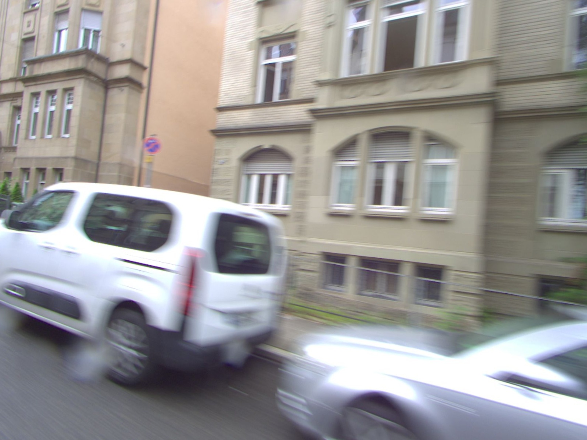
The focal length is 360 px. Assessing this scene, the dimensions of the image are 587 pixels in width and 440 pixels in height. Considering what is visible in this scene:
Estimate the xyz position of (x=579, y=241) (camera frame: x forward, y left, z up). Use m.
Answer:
(7.61, -6.21, -0.44)

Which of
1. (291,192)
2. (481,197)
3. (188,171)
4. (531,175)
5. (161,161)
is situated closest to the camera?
(481,197)

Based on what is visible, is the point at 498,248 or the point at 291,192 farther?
the point at 291,192

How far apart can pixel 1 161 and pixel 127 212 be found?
20098mm

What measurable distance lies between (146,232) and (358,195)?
6.34 m

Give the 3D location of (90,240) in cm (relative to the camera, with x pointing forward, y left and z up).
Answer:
(376, 205, -20)

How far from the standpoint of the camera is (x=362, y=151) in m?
8.98

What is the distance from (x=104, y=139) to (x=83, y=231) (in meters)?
13.2

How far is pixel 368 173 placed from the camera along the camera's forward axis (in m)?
9.06

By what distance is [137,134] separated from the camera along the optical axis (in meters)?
15.5

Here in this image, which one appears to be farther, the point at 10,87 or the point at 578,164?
the point at 10,87

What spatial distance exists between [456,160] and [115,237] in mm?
7025

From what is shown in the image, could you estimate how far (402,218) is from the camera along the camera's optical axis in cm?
827

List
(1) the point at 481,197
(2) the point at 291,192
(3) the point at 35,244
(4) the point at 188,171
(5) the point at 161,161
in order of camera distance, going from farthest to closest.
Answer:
(4) the point at 188,171, (5) the point at 161,161, (2) the point at 291,192, (1) the point at 481,197, (3) the point at 35,244

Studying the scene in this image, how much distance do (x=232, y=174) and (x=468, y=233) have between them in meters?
7.63

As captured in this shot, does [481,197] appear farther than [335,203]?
No

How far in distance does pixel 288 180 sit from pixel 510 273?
6636mm

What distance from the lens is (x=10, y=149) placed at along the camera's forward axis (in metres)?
18.3

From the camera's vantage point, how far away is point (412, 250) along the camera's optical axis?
26.6ft

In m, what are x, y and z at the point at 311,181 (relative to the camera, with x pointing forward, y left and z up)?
(9.60, -0.49, 0.98)

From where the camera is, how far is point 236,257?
4286 mm

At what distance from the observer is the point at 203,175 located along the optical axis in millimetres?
19078

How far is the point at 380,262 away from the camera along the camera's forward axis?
851 centimetres
